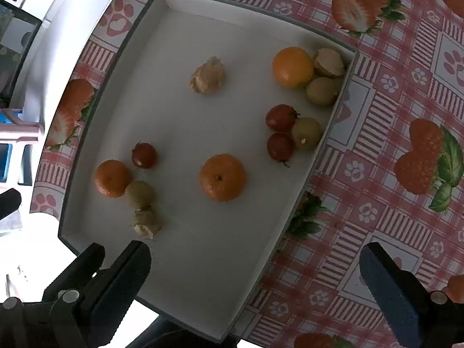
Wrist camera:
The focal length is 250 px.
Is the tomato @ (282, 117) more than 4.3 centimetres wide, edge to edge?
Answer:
No.
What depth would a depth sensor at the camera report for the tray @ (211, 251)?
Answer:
22.1 centimetres.
